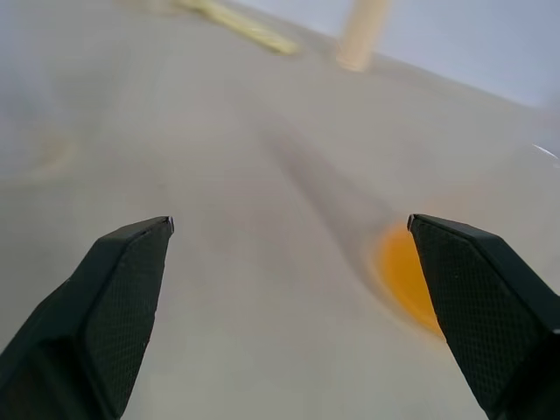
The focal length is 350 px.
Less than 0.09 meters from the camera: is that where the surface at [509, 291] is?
yes
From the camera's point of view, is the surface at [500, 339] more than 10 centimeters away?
no
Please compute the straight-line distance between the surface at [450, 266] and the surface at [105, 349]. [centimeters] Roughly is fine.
7 centimeters
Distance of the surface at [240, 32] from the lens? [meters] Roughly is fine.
0.51 meters
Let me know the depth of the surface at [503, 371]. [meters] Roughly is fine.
0.06 meters
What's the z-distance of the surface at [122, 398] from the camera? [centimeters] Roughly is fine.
7 centimeters
